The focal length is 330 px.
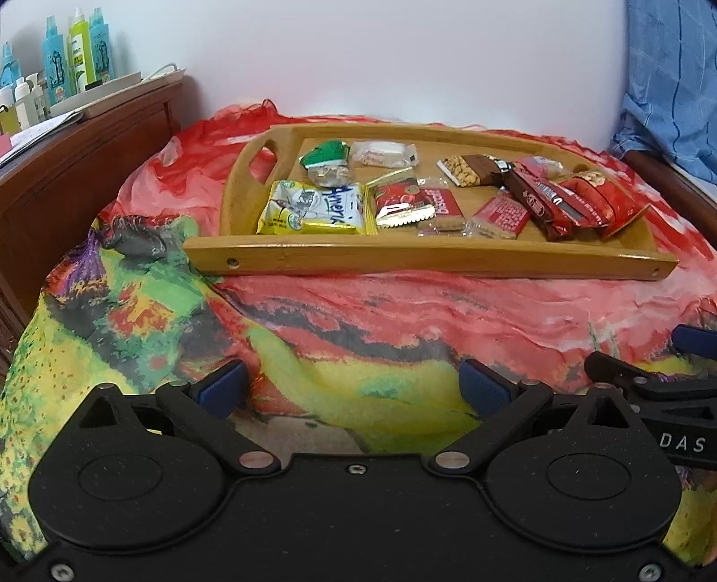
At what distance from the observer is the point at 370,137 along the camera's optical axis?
1.223ft

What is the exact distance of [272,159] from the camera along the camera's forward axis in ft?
1.010

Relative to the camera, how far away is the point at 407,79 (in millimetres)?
550

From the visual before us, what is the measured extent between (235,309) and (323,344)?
0.052m

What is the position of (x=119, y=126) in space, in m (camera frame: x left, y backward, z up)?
(0.326, -0.335, 0.215)

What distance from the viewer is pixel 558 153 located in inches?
13.42

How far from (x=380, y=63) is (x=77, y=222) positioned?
562 mm

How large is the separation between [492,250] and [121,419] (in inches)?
7.47

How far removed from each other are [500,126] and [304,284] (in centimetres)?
62.1

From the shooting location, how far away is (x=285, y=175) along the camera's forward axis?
0.287 metres

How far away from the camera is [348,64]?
532 millimetres

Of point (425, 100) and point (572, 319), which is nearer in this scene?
point (572, 319)

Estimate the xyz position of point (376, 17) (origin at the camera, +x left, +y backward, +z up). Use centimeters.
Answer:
(-3.5, -46.7, 48.4)

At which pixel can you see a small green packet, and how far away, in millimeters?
(324, 155), 263 millimeters

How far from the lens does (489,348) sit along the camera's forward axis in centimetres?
16.5

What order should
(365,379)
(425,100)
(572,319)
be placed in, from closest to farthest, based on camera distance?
1. (365,379)
2. (572,319)
3. (425,100)

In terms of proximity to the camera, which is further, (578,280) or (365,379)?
(578,280)

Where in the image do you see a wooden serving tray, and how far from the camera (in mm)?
(430,261), 188 mm

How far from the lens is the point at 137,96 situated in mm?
376

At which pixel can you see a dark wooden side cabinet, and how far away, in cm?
(90, 147), 28.7 cm
